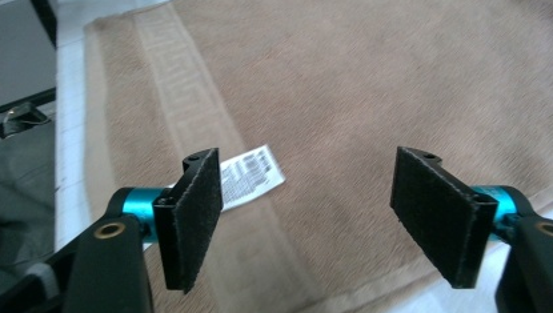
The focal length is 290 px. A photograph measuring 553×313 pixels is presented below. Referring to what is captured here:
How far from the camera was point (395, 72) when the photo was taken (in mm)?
215

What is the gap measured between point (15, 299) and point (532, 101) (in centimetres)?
26.0

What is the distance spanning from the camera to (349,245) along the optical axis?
0.149 metres

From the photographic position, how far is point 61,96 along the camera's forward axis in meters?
0.256

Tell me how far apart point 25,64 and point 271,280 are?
5.882 feet

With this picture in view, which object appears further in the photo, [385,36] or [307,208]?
[385,36]

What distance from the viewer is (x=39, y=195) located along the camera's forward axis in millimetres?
306

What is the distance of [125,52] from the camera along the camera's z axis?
0.928 ft

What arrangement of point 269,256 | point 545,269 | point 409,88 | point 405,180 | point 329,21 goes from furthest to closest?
point 329,21 > point 409,88 > point 269,256 > point 405,180 > point 545,269

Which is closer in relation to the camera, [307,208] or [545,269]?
[545,269]

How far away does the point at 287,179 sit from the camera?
0.176m

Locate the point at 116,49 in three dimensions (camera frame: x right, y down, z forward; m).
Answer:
(-0.160, -0.107, 0.288)

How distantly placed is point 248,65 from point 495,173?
0.186 meters

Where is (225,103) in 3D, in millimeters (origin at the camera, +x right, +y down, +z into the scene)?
(-39, -41, 221)

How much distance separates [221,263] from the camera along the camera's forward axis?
0.152 m

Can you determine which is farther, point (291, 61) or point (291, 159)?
point (291, 61)

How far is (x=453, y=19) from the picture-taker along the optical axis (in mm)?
246

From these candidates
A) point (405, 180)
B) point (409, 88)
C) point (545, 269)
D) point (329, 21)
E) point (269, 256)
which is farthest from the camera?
point (329, 21)

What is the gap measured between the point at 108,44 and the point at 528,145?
362 mm

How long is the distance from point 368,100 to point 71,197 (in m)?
0.212

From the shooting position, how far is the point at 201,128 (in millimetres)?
210

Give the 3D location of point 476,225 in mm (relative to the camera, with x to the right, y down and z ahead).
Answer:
(46, 16, 67)

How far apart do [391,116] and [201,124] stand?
132 mm
